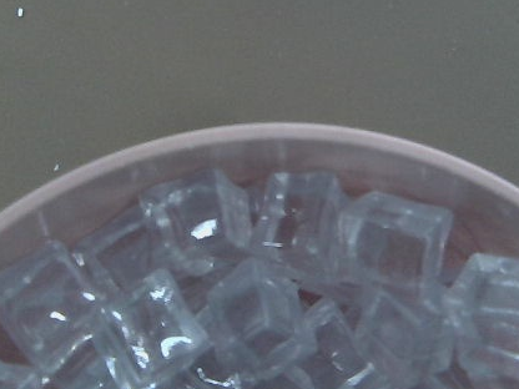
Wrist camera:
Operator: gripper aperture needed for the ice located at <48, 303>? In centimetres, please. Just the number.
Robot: 2.2
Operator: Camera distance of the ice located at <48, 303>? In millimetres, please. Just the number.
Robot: 142
